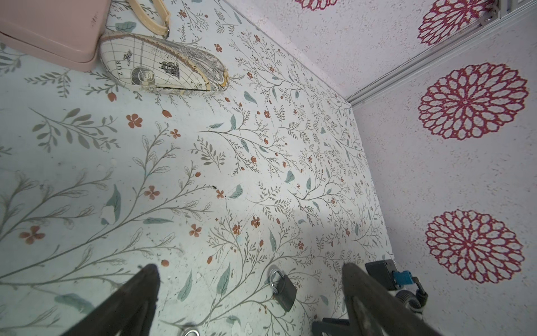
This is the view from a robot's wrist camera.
1. Because of the pink case near (53, 29), which side of the frame is the safe lane, right or left?
Right
2. Which way does the pink case near (53, 29) travel if it's shoved inward, toward the photo's middle, left or right?
Right
3. Would a small leftward step of the gripper, as seen by the wrist camera, shrink its side-to-side gap to the dark padlock near (284, 289)?
No
